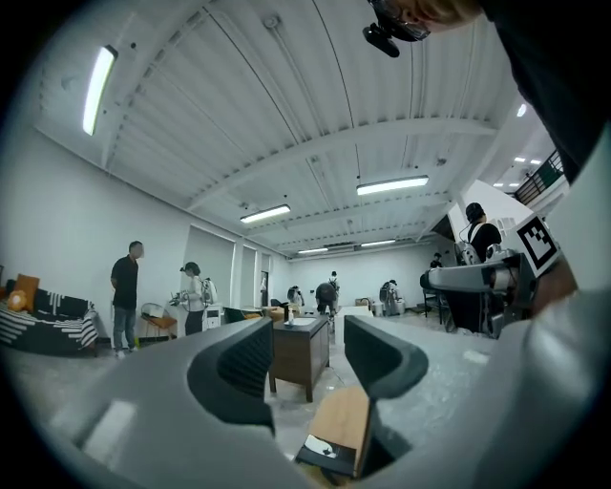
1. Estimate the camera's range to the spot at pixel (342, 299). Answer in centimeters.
502.3 centimeters.
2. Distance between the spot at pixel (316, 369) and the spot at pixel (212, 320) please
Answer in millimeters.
2448 millimeters.
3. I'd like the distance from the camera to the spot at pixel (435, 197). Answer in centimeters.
248.7 centimeters.
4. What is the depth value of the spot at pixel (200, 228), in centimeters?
303.8 centimeters.
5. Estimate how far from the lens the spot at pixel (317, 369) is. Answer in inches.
47.0 inches.
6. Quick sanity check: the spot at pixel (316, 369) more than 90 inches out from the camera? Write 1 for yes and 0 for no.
0
